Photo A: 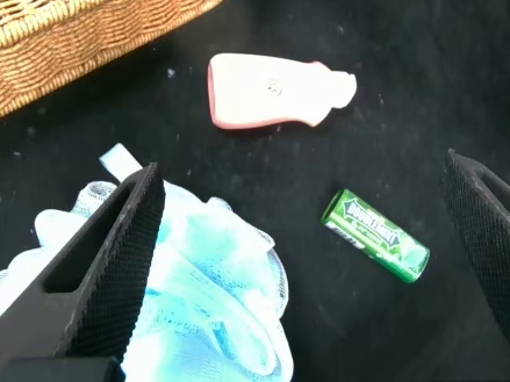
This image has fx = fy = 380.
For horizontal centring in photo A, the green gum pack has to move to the left.
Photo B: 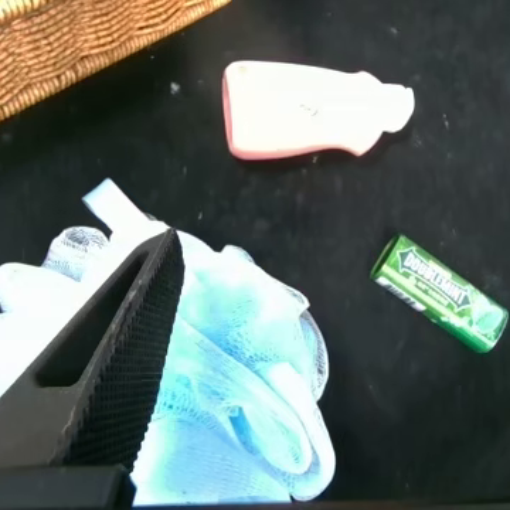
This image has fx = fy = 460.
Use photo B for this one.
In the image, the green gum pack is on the right.
